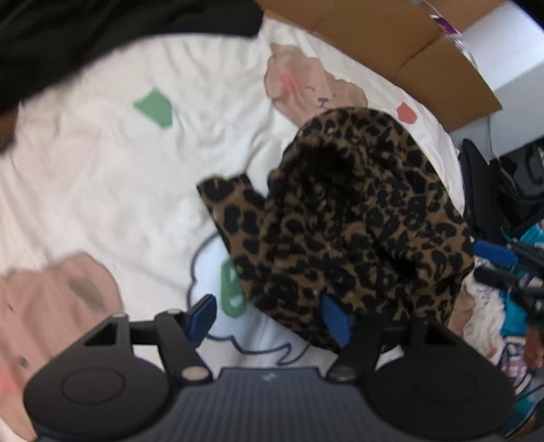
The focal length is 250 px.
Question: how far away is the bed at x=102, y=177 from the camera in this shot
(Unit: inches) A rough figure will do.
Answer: 7 inches

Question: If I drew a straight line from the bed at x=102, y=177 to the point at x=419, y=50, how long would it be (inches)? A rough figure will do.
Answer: 24 inches

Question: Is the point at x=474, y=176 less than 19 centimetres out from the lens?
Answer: nope

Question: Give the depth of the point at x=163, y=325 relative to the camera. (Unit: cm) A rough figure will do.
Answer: 8 centimetres

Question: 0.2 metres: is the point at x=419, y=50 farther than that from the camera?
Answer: yep

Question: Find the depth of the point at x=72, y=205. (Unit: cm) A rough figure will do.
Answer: 16 centimetres

